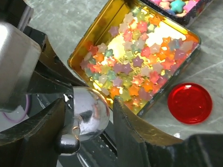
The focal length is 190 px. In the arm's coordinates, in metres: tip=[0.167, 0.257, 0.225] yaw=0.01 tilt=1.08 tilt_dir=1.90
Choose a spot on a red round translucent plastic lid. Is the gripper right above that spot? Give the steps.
Red round translucent plastic lid: pixel (189, 103)
Spot straight below the gripper: (145, 103)
Gap right in the picture ≈ 0.059 m
Gap up in the picture ≈ -0.001 m
Picture right, in the arm's axes = (cos(yaw), sin(yaw)) = (cos(0.01), sin(0.01)) = (1.000, 0.010)
Picture up, in the arm's axes = (-sin(yaw), cos(yaw)) = (-0.010, 1.000)
Move = gap right × picture right + gap up × picture up = 0.059 × (1.000, 0.010) + (-0.001) × (-0.010, 1.000) = (0.059, 0.000) m
Target = tip + move = (0.167, 0.257) + (0.059, 0.000) = (0.226, 0.257) m
Distance to move = √(0.059² + 0.000²) = 0.059 m
Lined up (within 0.02 m)? 0.059 ≥ 0.02, so no
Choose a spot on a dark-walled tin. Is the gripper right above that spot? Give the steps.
Dark-walled tin: pixel (153, 7)
Spot straight below the gripper: (145, 103)
Gap right in the picture ≈ 0.017 m
Gap up in the picture ≈ 0.155 m
Picture right, in the arm's axes = (cos(yaw), sin(yaw)) = (cos(0.01), sin(0.01)) = (1.000, 0.010)
Picture up, in the arm's axes = (-sin(yaw), cos(yaw)) = (-0.010, 1.000)
Move = gap right × picture right + gap up × picture up = 0.017 × (1.000, 0.010) + 0.155 × (-0.010, 1.000) = (0.015, 0.155) m
Target = tip + move = (0.167, 0.257) + (0.015, 0.155) = (0.182, 0.412) m
Distance to move = √(0.015² + 0.155²) = 0.156 m
Lined up (within 0.02 m)? 0.156 ≥ 0.02, so no
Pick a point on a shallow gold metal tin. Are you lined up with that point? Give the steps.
Shallow gold metal tin: pixel (90, 33)
Spot straight below the gripper: (145, 103)
Gap right in the picture ≈ -0.103 m
Gap up in the picture ≈ 0.132 m
Picture right, in the arm's axes = (cos(yaw), sin(yaw)) = (cos(0.01), sin(0.01)) = (1.000, 0.010)
Picture up, in the arm's axes = (-sin(yaw), cos(yaw)) = (-0.010, 1.000)
Move = gap right × picture right + gap up × picture up = -0.103 × (1.000, 0.010) + 0.132 × (-0.010, 1.000) = (-0.104, 0.131) m
Target = tip + move = (0.167, 0.257) + (-0.104, 0.131) = (0.063, 0.388) m
Distance to move = √((-0.104)² + 0.131²) = 0.167 m
Lined up (within 0.02 m)? 0.167 ≥ 0.02, so no
